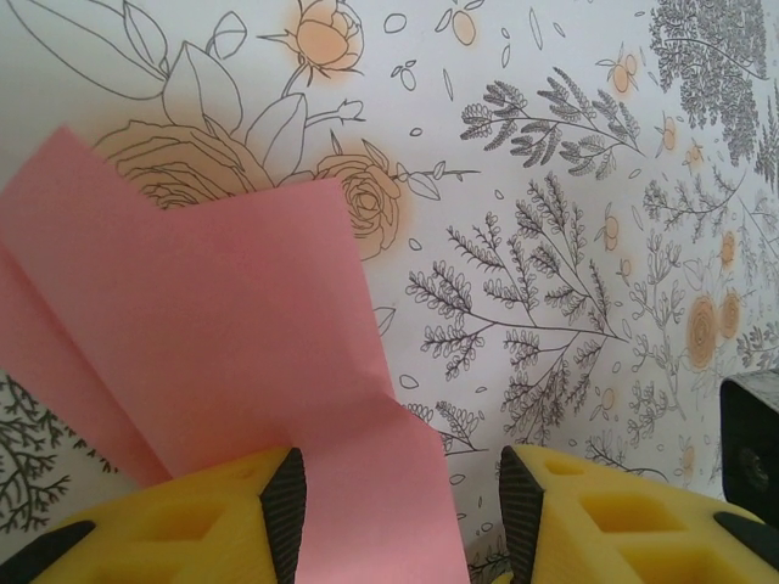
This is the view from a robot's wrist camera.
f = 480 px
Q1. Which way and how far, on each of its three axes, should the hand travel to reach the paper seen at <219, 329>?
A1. My fingers reach the paper seen at <219, 329> once I move 1.4 inches left, 1.0 inches up and 0.4 inches forward.

